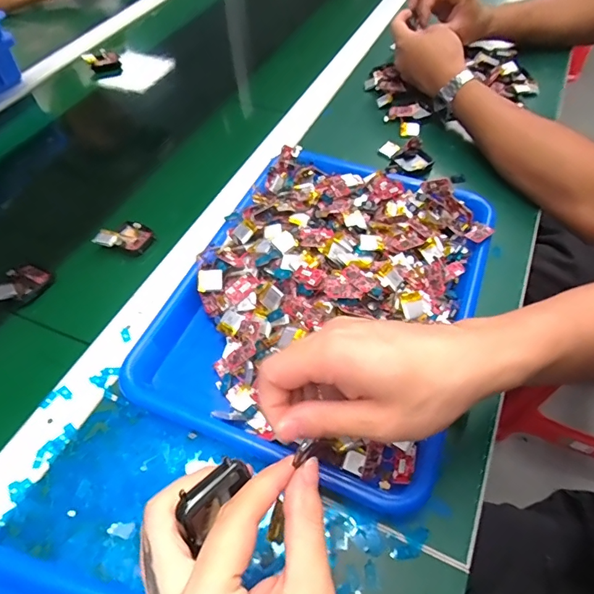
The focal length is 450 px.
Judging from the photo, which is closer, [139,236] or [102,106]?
[139,236]

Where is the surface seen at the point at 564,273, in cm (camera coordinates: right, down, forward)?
(39.2, -3.4, 65.2)

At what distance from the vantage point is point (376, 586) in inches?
11.31

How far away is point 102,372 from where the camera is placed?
37.9 centimetres

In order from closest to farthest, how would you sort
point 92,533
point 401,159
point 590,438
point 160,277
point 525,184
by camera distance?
1. point 92,533
2. point 160,277
3. point 525,184
4. point 401,159
5. point 590,438

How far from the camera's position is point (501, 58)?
2.129 feet

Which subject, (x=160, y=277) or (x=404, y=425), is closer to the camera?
(x=404, y=425)

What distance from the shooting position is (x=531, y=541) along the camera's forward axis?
0.428 meters

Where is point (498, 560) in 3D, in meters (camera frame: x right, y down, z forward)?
(0.188, 0.246, 0.415)

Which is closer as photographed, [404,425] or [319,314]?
[404,425]

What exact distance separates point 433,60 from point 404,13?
0.117m

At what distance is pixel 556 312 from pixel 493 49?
0.559m

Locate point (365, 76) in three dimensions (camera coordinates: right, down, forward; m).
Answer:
(0.100, -0.322, 0.648)

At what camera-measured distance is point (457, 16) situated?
2.035 feet

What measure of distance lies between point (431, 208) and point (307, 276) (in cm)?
18.6

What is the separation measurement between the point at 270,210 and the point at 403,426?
0.273 metres

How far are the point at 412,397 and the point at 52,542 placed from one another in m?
0.263

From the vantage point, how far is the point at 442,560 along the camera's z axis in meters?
0.294

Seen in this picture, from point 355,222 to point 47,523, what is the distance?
0.346 meters

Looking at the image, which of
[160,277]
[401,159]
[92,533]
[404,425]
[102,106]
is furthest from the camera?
[102,106]

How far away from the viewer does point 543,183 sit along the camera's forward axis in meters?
0.458

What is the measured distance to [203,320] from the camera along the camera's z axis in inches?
15.75

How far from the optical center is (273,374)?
0.242m
